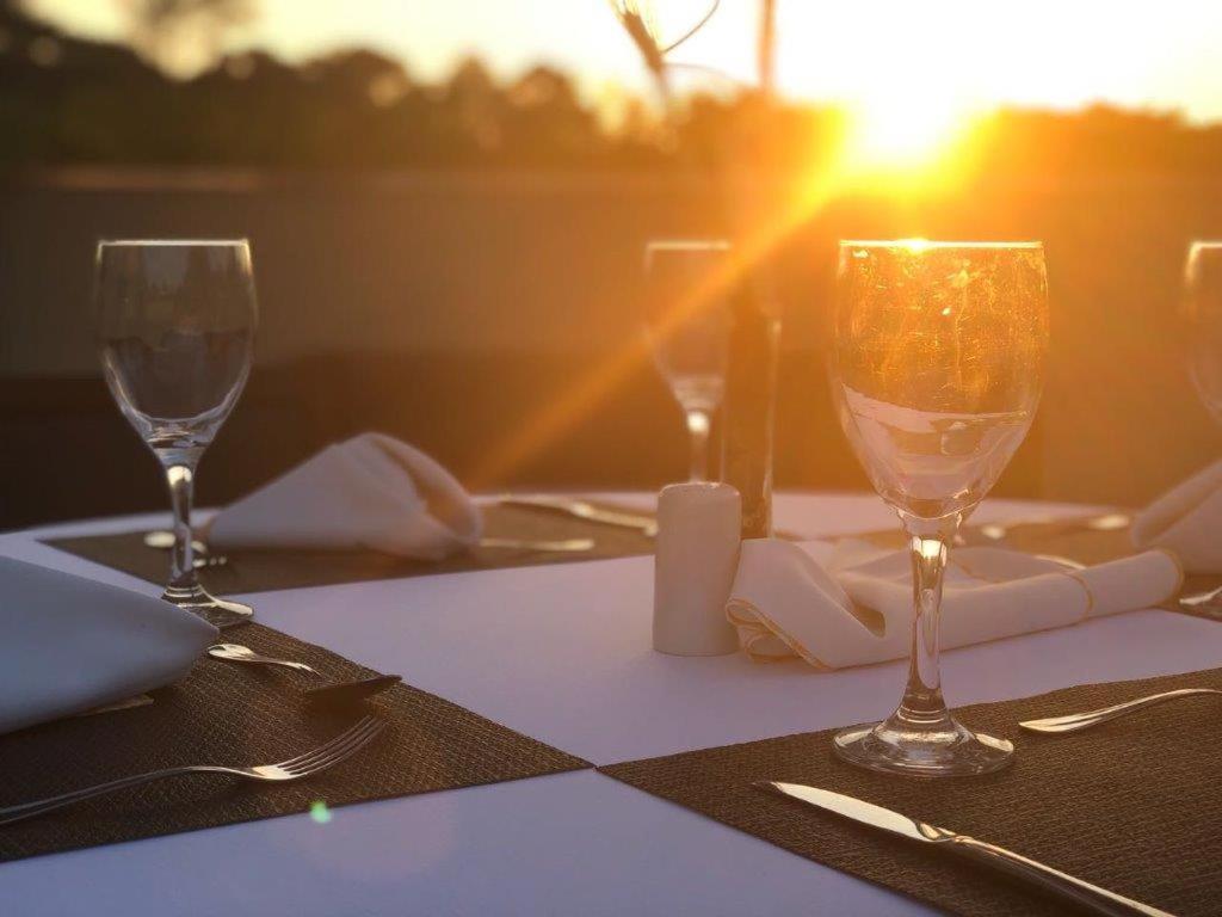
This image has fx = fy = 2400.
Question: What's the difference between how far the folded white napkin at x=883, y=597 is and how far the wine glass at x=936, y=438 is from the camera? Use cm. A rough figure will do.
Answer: around 18 cm

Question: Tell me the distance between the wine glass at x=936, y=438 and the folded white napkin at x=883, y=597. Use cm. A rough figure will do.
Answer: around 19 cm

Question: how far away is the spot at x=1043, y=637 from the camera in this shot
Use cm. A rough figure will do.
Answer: around 101 cm

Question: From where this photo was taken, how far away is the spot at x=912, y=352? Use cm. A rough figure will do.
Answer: around 80 cm

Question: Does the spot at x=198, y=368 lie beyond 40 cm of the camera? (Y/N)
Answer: Y

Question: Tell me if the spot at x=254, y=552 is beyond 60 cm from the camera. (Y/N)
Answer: Y

